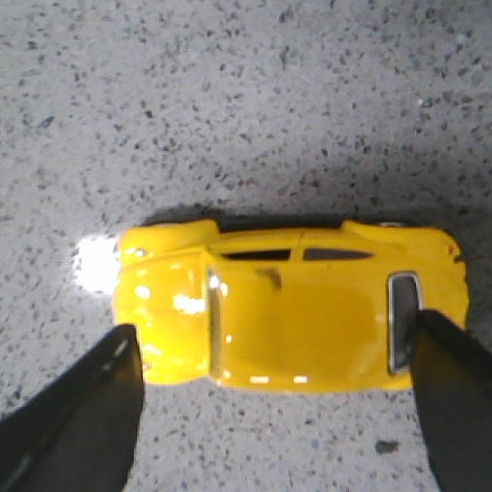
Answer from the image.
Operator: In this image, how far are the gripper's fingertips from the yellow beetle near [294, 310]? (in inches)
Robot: 1.1 inches
